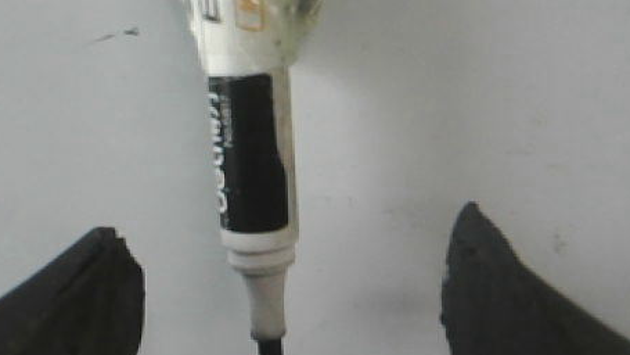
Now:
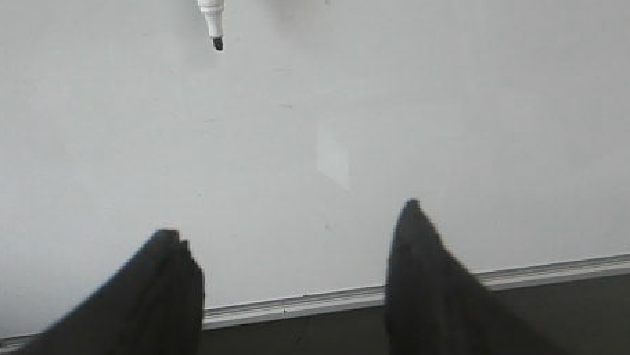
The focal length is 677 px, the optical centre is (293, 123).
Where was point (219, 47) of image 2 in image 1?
out of view
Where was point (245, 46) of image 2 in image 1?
[340, 344]
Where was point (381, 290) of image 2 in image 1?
out of view
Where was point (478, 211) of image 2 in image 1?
out of view
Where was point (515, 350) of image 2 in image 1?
on the gripper
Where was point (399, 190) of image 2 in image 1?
out of view
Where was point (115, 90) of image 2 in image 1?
out of view
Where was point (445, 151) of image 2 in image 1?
out of view
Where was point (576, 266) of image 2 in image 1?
out of view
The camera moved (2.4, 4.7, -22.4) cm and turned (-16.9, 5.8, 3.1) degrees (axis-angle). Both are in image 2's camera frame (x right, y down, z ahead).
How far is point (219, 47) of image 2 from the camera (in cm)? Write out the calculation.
Match in image 1: out of view, so can't triangulate
Depth ≈ 36.6 cm
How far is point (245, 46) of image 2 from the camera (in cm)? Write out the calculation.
Match in image 1: (340, 344)
Lens distortion: small
Corrected for the turn = (340, 344) rotated by (16.9, -5.8, -3.1) degrees = (276, 136)
Parallax in y = 136 - 46 = 90 px
Pixels from centre = 136 - 123 = 13 px
Depth = (focal length × move down - pixels from centre × move ahead) / parallax = (677 × 4.7 - 13 × (-22.4)) / 90 = (3181.9 - (-291.2)) / 90 = 3473.1 / 90 = 38.6 cm
